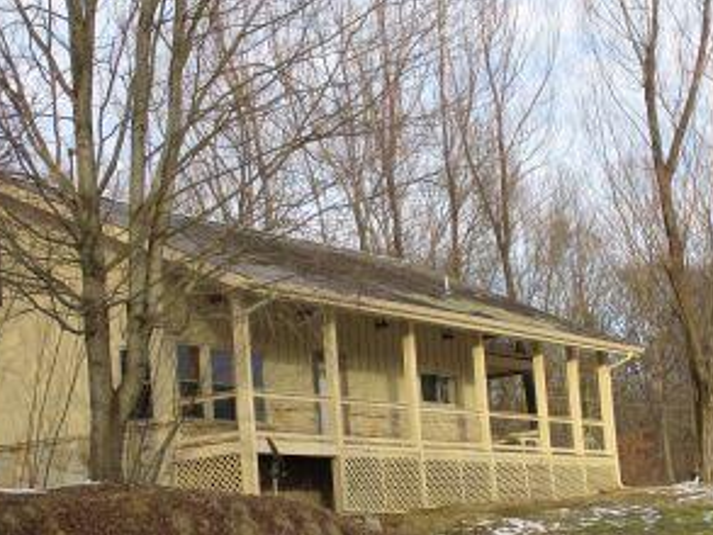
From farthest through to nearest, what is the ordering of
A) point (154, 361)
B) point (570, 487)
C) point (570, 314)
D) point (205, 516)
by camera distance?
1. point (570, 314)
2. point (570, 487)
3. point (154, 361)
4. point (205, 516)

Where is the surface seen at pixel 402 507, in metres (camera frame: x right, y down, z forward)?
(0.77, 3.99, 20.79)

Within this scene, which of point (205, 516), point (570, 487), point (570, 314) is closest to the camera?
point (205, 516)

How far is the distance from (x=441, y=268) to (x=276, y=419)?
15806 millimetres

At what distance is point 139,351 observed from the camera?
12805mm

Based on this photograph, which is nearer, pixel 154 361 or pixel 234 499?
pixel 234 499

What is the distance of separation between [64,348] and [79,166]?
26.5 ft

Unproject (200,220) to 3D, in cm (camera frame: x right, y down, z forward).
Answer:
(-155, -46, 1269)

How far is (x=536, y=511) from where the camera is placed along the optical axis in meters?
20.4

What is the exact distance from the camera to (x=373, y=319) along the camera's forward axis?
23478 millimetres

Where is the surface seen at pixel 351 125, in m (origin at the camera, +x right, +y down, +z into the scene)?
(-0.05, -1.40, 12.69)

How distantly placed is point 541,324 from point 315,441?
8.00m

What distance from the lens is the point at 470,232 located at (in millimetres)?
36940

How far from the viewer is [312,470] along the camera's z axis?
2101 centimetres

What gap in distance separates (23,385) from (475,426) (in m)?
9.65

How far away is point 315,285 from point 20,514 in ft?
31.4

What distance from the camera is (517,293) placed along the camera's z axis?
126ft

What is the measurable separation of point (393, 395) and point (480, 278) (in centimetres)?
1459

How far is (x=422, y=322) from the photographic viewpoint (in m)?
21.8

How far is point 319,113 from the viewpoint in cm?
1272

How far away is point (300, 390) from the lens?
2217 cm

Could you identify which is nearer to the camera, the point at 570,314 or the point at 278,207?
the point at 278,207

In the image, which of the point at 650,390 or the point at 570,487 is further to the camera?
the point at 650,390
